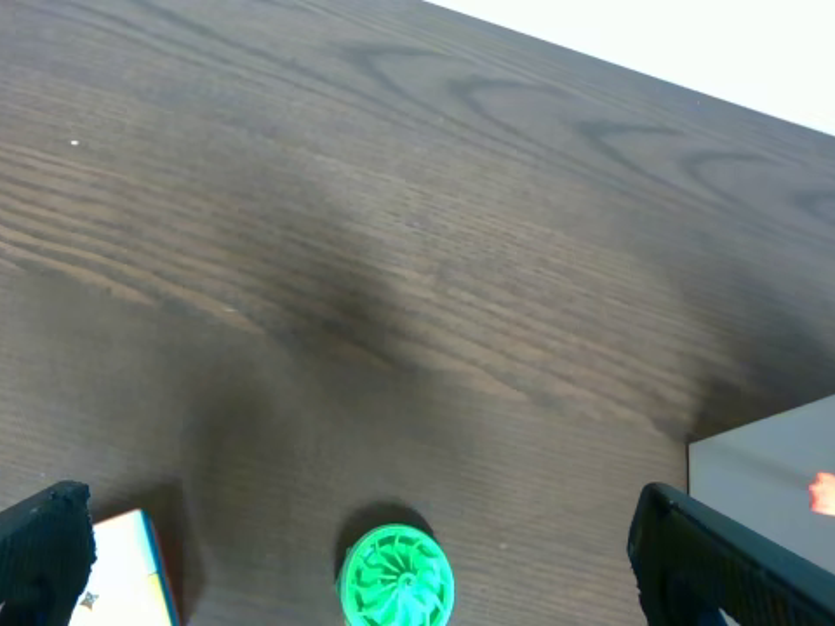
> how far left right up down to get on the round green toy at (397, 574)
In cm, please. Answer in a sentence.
The gripper is lined up with the round green toy at (397, 574) once it moves 2.0 cm to the right and 14.3 cm down.
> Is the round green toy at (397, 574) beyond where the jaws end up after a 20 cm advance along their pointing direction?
no
